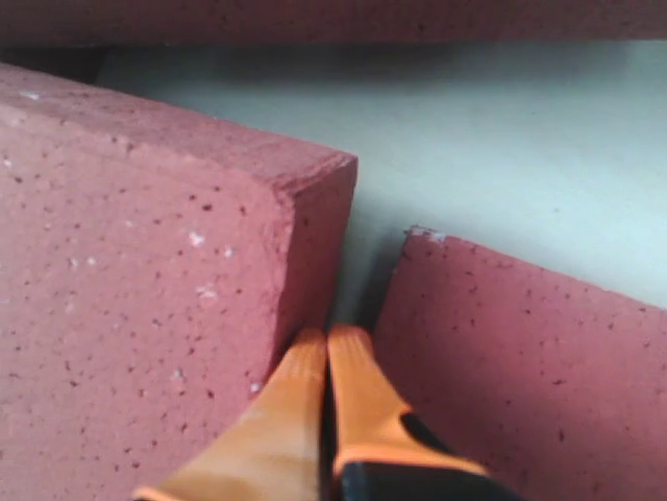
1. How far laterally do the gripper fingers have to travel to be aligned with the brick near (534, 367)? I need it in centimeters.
Right: 5.6cm
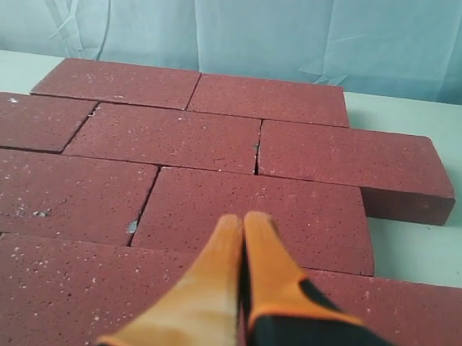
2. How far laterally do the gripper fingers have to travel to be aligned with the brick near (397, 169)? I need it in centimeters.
Right: 19.2cm
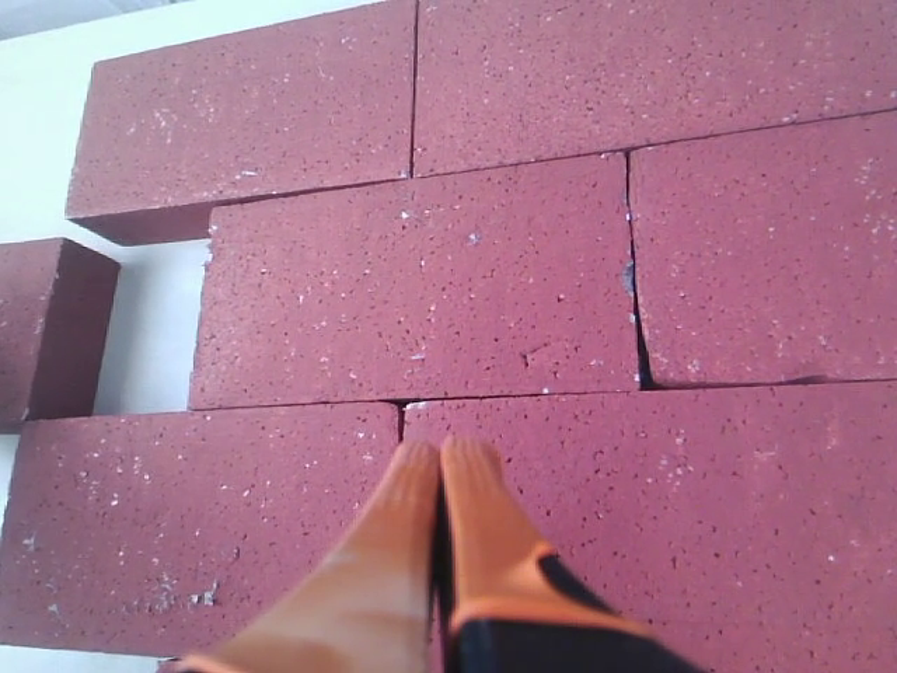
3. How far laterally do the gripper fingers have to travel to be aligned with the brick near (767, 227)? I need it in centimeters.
Right: 14.4cm
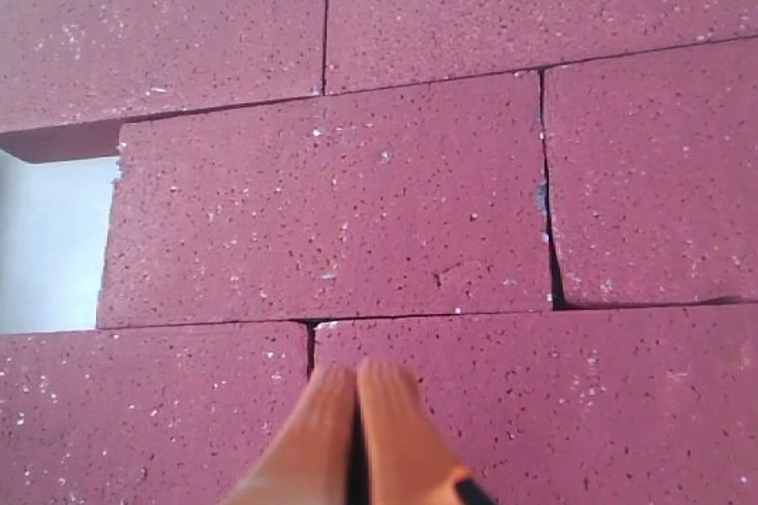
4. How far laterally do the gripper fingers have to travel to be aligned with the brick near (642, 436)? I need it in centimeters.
Right: 11.4cm
